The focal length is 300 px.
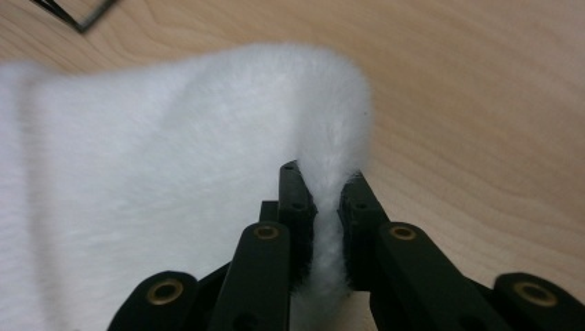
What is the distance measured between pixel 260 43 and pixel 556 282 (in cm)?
18.4

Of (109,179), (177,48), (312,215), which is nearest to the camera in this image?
(312,215)

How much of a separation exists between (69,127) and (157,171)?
0.07m

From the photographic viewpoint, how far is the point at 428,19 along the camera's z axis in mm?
168

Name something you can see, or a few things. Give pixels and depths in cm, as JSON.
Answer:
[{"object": "white beanie", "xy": [171, 138], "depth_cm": 15.1}]

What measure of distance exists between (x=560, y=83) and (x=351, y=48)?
108 millimetres

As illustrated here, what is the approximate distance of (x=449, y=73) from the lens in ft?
0.52

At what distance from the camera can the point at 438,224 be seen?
13.8 centimetres

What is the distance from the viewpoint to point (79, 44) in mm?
179

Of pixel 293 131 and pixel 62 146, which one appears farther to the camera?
pixel 62 146

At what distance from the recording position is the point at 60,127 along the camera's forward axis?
16.4 centimetres

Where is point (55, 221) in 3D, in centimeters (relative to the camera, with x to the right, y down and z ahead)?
(-11.6, 2.8, 14.7)

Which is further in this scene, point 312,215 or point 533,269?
point 533,269

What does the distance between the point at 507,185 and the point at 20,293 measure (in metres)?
0.23

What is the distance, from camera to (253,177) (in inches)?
5.36

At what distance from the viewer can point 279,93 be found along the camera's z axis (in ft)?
0.49

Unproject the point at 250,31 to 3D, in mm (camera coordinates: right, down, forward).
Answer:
(-24, -78, 174)

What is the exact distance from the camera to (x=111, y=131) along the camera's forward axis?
0.16 metres
